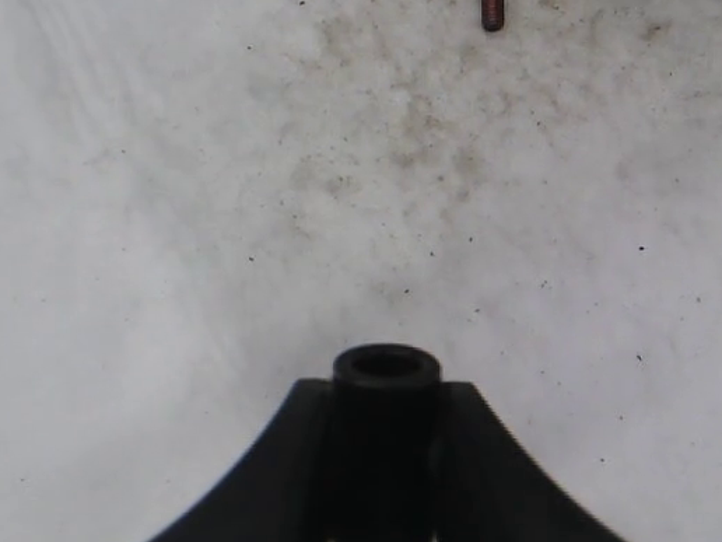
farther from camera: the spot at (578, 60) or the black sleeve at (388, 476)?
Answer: The spot at (578, 60).
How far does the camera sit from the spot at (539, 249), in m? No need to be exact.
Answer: 0.29 meters.
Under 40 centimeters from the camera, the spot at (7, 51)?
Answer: Yes.
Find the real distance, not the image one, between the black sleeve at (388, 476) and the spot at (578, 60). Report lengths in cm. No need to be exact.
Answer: 25 centimeters.
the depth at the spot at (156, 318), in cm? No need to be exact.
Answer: 26 centimeters.
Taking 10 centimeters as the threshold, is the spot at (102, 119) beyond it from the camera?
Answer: Yes.
